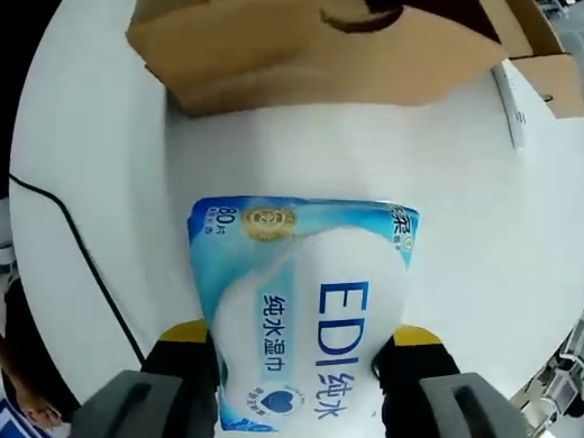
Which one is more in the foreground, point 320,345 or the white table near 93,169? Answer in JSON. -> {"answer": "point 320,345"}
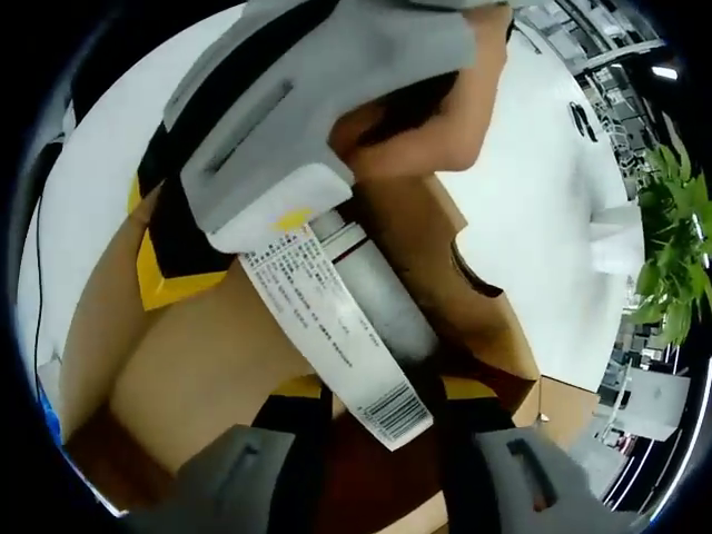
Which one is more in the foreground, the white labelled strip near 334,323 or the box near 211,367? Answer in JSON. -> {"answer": "white labelled strip"}
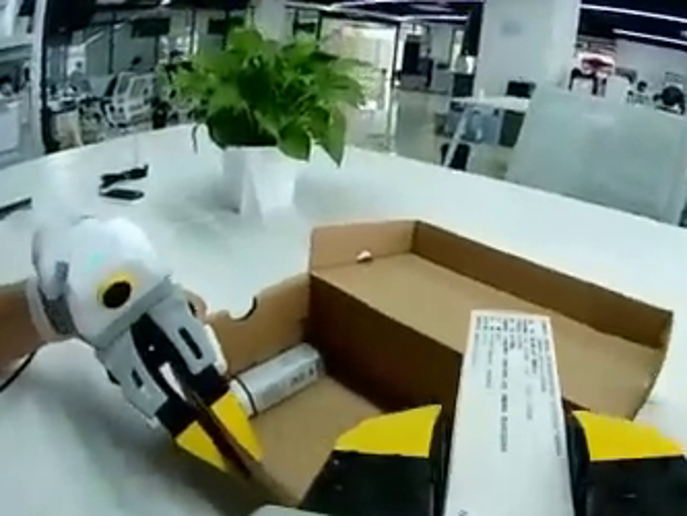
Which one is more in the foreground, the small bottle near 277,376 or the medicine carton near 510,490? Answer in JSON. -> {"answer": "medicine carton"}
